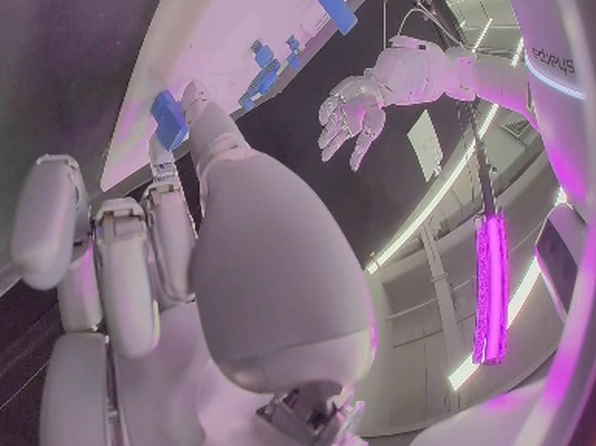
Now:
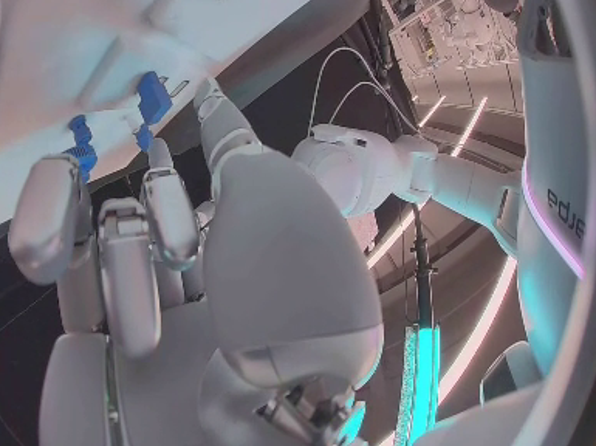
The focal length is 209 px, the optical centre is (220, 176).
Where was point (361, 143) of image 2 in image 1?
[422, 47]
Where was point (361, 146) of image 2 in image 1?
[423, 50]
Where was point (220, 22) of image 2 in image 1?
out of view
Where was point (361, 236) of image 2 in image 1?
[428, 159]
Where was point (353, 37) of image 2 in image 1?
out of view
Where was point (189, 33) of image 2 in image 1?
out of view
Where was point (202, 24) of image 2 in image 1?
out of view
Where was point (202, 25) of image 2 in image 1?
out of view
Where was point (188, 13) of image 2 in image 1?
out of view
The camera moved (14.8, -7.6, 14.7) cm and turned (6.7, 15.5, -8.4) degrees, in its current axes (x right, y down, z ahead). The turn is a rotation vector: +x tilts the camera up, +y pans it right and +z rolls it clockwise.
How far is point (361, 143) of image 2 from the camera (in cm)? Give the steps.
Same point in image 1: (422, 47)
Lens distortion: too large to triangulate
Depth ≈ 22.5 cm
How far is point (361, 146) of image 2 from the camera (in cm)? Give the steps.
Same point in image 1: (423, 50)
Lens distortion: too large to triangulate
Depth ≈ 22.5 cm
